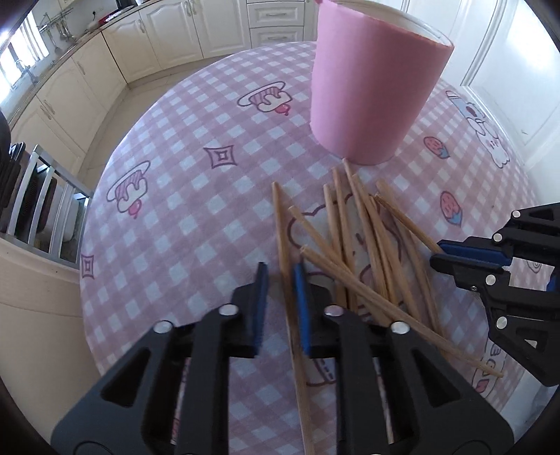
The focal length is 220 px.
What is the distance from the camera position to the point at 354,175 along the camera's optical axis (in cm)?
14.4

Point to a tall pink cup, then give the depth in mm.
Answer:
[371, 94], 98 mm

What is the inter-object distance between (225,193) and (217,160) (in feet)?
0.102

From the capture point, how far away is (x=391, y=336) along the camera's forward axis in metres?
0.061

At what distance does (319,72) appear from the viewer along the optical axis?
0.115 meters

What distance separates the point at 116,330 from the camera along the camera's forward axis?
108 mm

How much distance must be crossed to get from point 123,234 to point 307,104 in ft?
0.642

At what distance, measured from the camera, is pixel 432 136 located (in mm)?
171

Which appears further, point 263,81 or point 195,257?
point 263,81

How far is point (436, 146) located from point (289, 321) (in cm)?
20.3

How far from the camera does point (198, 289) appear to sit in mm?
123

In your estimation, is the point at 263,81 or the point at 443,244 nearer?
the point at 443,244

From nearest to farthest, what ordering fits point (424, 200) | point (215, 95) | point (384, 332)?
point (384, 332) → point (424, 200) → point (215, 95)

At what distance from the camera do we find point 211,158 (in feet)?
0.527

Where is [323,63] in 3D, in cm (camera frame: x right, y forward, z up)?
(2.4, 10.4, 9.1)

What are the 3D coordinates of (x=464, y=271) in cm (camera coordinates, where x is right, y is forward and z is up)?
(11.2, 9.4, -3.5)

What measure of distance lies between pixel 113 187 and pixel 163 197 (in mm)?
67

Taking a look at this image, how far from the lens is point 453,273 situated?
0.105m

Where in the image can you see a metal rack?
[42, 196]

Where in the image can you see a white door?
(508, 70)
